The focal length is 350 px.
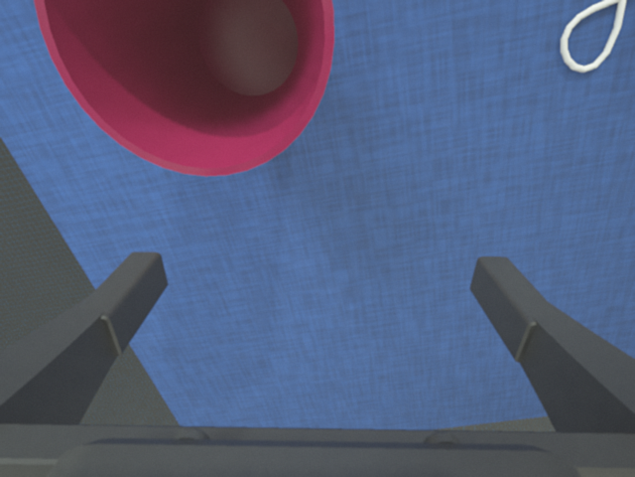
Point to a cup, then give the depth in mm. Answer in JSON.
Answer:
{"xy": [194, 75], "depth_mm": 190}

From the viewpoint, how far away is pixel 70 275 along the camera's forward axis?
121.4 cm

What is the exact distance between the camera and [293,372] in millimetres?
339

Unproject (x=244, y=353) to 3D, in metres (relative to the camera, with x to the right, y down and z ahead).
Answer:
(-0.069, 0.109, 0.327)

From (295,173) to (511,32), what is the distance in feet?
0.51

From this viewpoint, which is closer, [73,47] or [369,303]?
[73,47]

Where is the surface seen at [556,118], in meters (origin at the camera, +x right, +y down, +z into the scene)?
(0.156, -0.078, 0.226)

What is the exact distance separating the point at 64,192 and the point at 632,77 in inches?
15.18

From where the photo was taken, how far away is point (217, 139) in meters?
0.15

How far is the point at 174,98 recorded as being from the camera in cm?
16.2

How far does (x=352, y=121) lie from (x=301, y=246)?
0.10 m

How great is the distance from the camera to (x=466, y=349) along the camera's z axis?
12.77 inches

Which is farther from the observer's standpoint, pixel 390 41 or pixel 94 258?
pixel 94 258

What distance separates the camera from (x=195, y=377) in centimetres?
34.2

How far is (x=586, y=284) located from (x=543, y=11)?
0.21m

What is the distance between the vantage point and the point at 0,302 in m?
1.27

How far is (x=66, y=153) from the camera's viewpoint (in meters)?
0.24

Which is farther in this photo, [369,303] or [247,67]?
[369,303]
